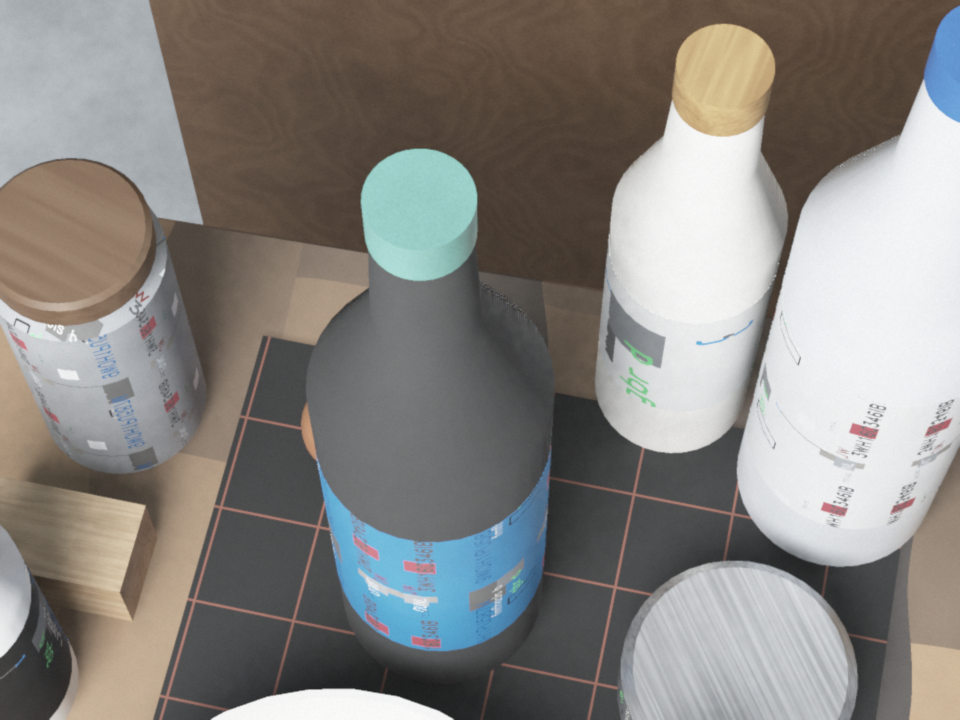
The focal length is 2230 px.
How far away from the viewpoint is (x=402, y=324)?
2.004 ft

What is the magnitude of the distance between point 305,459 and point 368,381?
23.5 cm

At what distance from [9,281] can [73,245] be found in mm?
24

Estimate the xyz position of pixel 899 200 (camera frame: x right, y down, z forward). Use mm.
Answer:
(123, -47, 651)

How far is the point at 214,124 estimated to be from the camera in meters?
1.49

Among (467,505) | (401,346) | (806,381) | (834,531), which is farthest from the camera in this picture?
(834,531)

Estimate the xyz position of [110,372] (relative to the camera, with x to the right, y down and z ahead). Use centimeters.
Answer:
(-13.0, 0.4, 78.4)

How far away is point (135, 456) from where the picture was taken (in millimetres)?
851

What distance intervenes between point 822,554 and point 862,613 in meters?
0.03

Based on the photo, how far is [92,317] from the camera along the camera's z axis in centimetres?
75.0

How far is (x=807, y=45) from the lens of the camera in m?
1.28

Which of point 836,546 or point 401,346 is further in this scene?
point 836,546

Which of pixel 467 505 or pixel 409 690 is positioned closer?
pixel 467 505

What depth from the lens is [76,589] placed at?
0.82m

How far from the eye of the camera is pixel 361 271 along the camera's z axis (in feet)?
2.98

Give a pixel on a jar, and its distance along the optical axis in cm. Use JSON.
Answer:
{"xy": [97, 316], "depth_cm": 75.1}

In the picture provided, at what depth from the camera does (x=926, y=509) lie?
837mm

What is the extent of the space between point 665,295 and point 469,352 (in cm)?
14.0
